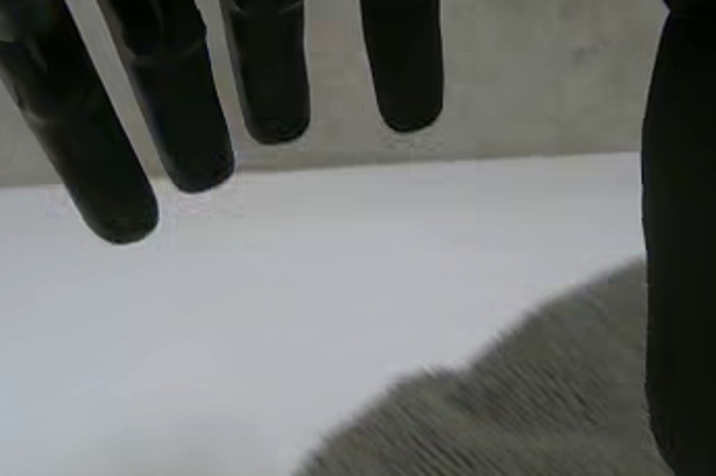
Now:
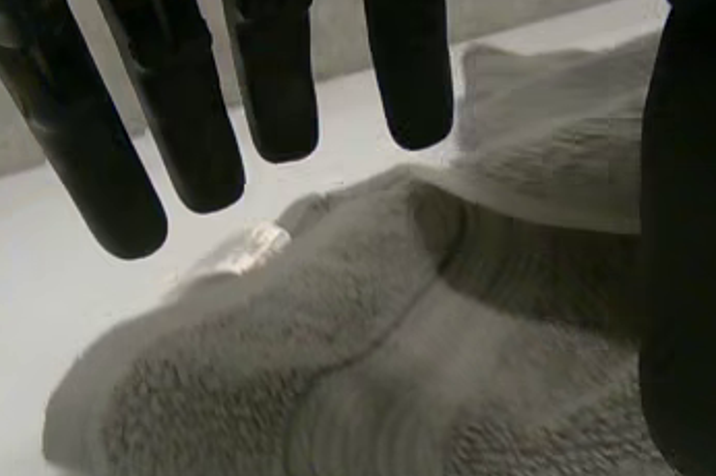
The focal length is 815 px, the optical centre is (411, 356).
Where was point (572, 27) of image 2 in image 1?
[579, 174]
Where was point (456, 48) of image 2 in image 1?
[466, 167]
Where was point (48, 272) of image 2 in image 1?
[5, 307]
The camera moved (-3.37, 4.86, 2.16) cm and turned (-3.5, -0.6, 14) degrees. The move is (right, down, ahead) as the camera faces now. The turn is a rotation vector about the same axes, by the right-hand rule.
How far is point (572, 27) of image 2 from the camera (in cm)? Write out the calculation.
Match in image 1: (579, 174)
Lens distortion: small
With the camera's turn undone = (579, 174) rotated by (3.5, 0.6, -14) degrees = (535, 84)
Parallax in y = 84 − 27 = 57 px
Pixels from centre = 84 − 356 = -272 px
Depth = (focal length × move down − pixels from centre × move ahead) / parallax = (815 × 4.86 − (-272) × 2.16) / 57 = (3960.9 − (-587.52)) / 57 = 4548.42 / 57 = 79.8 cm
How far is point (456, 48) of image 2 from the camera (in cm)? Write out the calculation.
Match in image 1: (466, 167)
Lens distortion: small
With the camera's turn undone = (466, 167) rotated by (3.5, 0.6, -14) degrees = (421, 105)
Parallax in y = 105 − 48 = 57 px
Pixels from centre = 105 − 356 = -251 px
Depth = (focal length × move down − pixels from centre × move ahead) / parallax = (815 × 4.86 − (-251) × 2.16) / 57 = (3960.9 − (-542.16)) / 57 = 4503.06 / 57 = 79.0 cm
